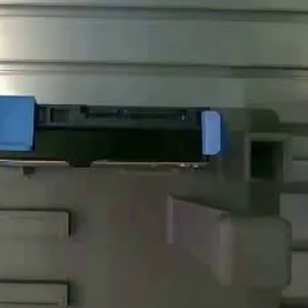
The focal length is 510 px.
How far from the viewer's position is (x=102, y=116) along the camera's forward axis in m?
0.198

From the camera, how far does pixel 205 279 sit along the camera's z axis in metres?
0.356

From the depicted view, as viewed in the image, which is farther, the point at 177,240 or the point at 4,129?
the point at 177,240

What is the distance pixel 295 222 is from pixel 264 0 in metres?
0.156

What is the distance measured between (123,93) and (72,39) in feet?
0.169

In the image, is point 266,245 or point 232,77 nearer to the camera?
point 266,245

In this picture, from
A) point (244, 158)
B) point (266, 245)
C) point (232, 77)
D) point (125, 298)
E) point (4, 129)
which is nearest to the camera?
point (4, 129)

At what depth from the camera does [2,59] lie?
0.342 meters

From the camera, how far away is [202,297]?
0.355 metres

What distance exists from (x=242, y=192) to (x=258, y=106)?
61 millimetres

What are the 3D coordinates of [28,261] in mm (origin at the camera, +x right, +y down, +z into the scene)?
(-83, 71, 333)

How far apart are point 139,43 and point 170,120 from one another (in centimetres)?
16.9

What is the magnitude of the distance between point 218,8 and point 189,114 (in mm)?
188

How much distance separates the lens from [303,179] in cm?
37.7

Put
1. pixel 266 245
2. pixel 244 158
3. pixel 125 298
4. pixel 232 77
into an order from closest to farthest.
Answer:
1. pixel 266 245
2. pixel 244 158
3. pixel 125 298
4. pixel 232 77

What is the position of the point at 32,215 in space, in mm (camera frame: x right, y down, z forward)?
(-78, 40, 326)

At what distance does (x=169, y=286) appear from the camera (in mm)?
351

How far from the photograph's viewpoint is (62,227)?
33.0 centimetres

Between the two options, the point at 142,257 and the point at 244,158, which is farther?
the point at 142,257

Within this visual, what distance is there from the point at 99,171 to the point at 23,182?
5.1 centimetres

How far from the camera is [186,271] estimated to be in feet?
1.159

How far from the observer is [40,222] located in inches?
12.92

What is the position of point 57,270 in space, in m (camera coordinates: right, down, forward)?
(-0.064, 0.077, 0.336)
